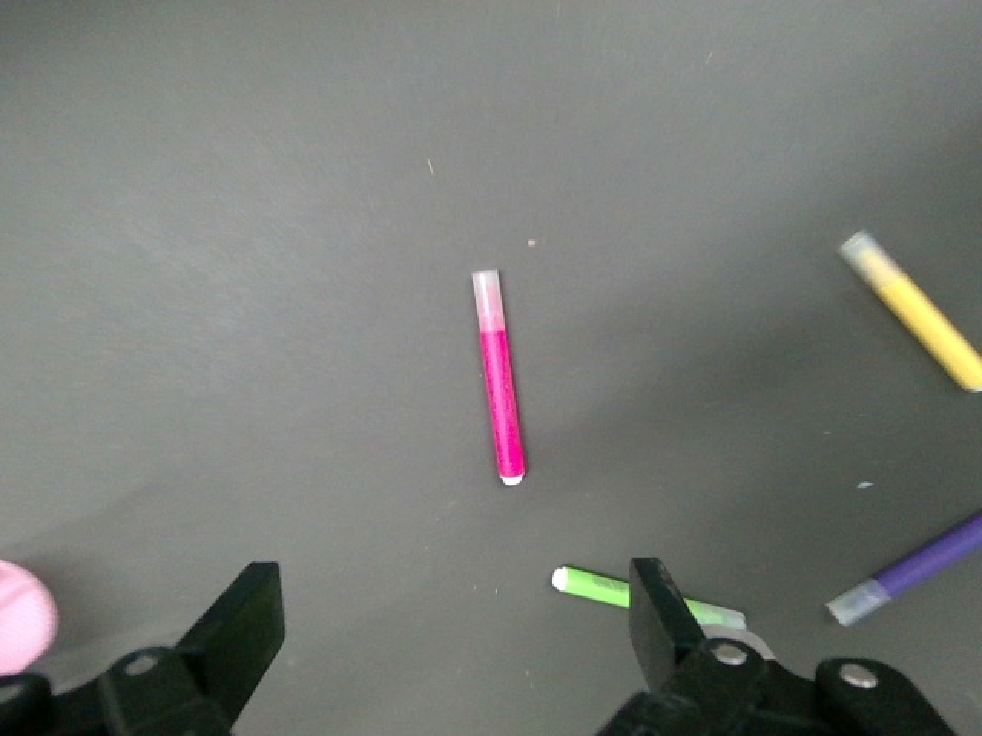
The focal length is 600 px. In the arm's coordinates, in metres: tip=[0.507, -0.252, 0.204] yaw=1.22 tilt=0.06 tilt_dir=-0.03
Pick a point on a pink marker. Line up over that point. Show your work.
Pink marker: pixel (502, 405)
Where the gripper would land: (473, 424)
Error right in the picture ≈ 0.018 m
Error up in the picture ≈ 0.014 m
Picture right, in the arm's axes = (cos(yaw), sin(yaw)) = (cos(1.22), sin(1.22)) = (0.344, 0.939)
Picture up, in the arm's axes = (-sin(yaw), cos(yaw)) = (-0.939, 0.344)
Move = error right × picture right + error up × picture up = 0.018 × (0.344, 0.939) + 0.014 × (-0.939, 0.344) = (-0.007, 0.022) m
Target = tip + move = (0.507, -0.252) + (-0.007, 0.022) = (0.500, -0.230) m
Distance to move = √((-0.007)² + 0.022²) = 0.023 m
Lined up before the move (within 0.02 m)? 0.023 ≥ 0.02, so no
